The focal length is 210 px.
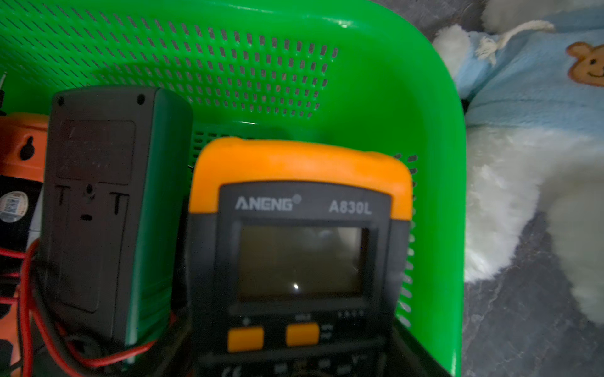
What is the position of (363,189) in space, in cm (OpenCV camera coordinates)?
(2.1, 0.0, 6.3)

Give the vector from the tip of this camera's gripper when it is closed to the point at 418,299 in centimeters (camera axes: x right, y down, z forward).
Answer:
(6.8, 0.5, 1.8)

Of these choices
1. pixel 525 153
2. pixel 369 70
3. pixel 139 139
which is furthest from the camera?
pixel 525 153

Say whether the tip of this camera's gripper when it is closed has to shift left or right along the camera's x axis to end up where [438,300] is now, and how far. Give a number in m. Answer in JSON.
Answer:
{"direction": "right", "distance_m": 0.074}

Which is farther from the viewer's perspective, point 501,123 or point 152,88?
point 501,123

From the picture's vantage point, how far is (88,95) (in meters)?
0.115

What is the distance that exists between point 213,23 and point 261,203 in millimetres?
108

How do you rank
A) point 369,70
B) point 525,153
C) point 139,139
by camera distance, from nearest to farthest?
1. point 139,139
2. point 369,70
3. point 525,153

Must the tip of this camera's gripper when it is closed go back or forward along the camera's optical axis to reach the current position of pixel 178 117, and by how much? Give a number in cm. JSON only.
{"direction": "forward", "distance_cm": 2.2}

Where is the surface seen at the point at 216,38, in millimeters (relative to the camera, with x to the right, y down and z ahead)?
(-43, -81, 122)

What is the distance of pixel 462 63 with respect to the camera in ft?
0.586

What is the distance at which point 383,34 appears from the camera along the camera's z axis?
113 mm

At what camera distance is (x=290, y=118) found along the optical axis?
188mm

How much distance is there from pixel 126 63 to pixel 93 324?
0.486 ft

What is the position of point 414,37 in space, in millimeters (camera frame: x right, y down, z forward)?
(66, -75, 112)

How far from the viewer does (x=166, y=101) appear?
0.109 meters

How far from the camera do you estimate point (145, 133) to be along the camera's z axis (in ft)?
0.350

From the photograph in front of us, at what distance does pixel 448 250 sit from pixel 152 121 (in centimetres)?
16.2

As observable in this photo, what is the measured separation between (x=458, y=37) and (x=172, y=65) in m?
0.227

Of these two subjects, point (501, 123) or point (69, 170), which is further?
point (501, 123)

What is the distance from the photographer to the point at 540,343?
0.692 feet

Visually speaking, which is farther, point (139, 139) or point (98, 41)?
point (98, 41)

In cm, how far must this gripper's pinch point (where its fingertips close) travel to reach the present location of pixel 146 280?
7.7

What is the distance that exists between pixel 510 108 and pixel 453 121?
0.099m

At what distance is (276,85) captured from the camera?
15.4cm

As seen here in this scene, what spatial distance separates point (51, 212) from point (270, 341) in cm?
14.1

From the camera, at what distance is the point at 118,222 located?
0.354ft
